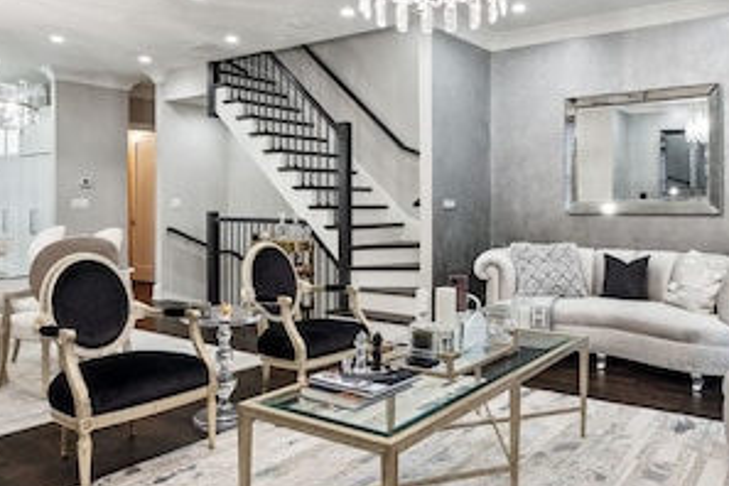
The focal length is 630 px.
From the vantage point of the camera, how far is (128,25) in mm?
6240

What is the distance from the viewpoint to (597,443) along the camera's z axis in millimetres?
3090

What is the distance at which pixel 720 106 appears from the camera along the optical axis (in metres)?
4.87

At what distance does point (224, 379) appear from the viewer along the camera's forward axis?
3.61 meters

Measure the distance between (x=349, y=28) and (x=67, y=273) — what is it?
3911 millimetres

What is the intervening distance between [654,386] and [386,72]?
14.8 ft

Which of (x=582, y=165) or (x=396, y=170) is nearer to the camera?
(x=582, y=165)

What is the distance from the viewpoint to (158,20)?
6.06 metres

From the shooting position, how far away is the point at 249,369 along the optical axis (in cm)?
466

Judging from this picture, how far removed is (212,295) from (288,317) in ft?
12.0

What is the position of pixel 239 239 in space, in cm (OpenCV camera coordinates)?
(-150, -7, 804)

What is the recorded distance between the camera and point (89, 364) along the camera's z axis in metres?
3.11

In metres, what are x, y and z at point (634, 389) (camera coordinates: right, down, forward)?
(1.81, 0.96, 4.03)

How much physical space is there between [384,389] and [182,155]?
6741 mm

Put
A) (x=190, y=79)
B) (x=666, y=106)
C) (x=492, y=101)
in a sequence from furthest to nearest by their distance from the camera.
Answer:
(x=190, y=79) → (x=492, y=101) → (x=666, y=106)

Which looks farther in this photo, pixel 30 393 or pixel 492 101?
pixel 492 101

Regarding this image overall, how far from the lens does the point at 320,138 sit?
7.61m

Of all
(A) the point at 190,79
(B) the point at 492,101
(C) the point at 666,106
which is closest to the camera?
(C) the point at 666,106

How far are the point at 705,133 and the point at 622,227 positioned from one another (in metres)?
1.07

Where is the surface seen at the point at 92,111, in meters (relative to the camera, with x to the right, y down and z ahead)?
(-3.53, -1.77, 8.66)

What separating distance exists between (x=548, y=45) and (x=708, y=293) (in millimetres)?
2844

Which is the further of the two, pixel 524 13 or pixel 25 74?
pixel 25 74

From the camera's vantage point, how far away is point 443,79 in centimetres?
565
